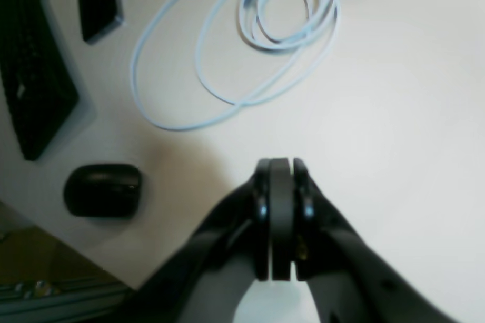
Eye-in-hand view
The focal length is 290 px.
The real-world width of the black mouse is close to 6.2 centimeters.
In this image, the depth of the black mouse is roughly 32.2 centimeters.
